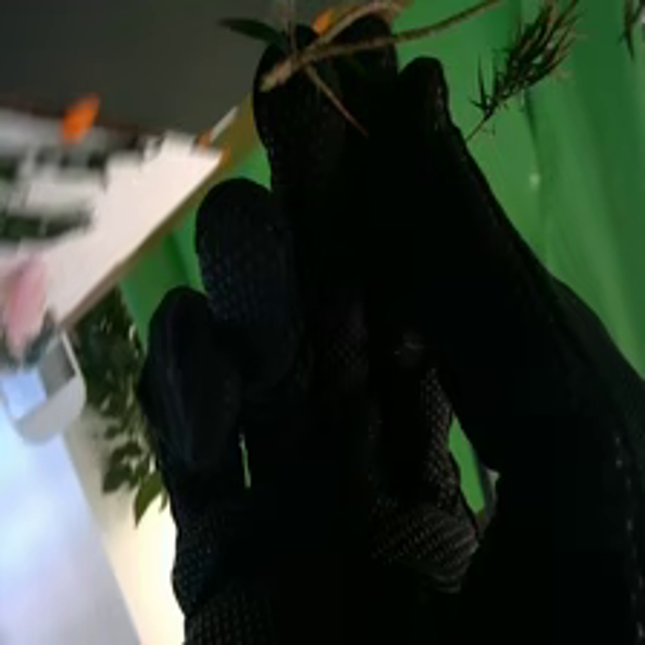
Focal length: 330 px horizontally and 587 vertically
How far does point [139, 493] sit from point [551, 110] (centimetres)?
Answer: About 312.5 centimetres
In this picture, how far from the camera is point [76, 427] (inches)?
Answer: About 97.2 inches
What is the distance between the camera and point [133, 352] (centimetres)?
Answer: About 258.6 centimetres
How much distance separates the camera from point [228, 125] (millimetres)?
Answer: About 300 millimetres
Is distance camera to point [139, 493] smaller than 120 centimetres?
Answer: No
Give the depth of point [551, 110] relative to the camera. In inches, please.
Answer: About 44.0 inches
